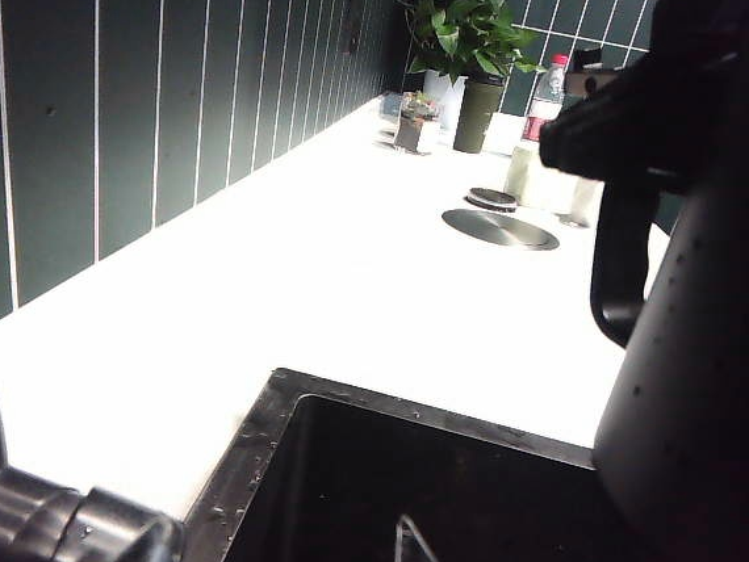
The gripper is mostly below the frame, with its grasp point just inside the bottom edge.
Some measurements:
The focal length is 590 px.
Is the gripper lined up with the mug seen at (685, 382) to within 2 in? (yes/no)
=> No
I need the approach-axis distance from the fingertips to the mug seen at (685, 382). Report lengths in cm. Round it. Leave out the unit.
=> 2
